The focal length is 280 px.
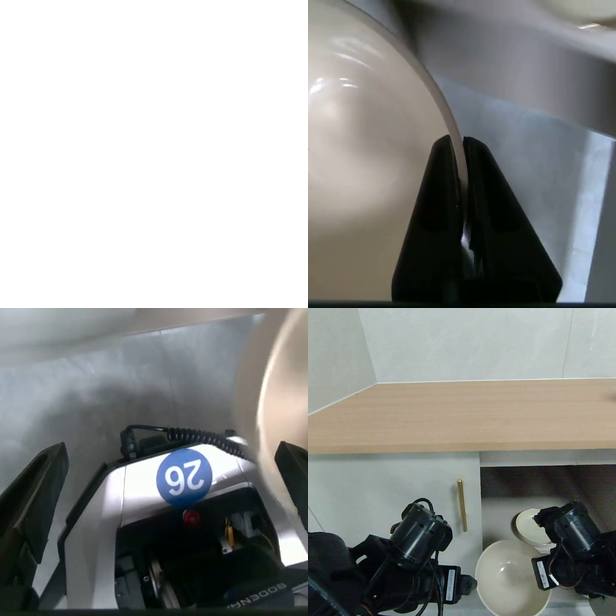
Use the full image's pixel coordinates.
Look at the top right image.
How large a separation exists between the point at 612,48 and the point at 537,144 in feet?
1.465

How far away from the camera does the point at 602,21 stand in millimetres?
241

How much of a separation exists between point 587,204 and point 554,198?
7.6 centimetres

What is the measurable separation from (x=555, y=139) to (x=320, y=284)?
613 millimetres

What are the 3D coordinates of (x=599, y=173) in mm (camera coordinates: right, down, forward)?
(320, 45, 684)

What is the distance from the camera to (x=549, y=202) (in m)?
0.686

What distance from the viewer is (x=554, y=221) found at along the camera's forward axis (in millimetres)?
688

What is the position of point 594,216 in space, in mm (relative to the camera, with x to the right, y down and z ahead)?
(310, 149, 688)

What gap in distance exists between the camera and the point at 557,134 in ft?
2.232

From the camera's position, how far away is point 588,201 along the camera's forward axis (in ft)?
2.250

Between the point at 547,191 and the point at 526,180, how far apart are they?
0.056m

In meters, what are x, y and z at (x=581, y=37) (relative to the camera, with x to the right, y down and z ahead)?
(0.099, -0.098, 0.242)

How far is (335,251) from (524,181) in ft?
1.838

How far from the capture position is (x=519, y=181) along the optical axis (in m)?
0.684

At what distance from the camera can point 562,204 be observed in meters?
0.686

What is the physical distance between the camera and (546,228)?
2.259 ft

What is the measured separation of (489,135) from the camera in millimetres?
679

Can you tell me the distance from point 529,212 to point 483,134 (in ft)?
0.716
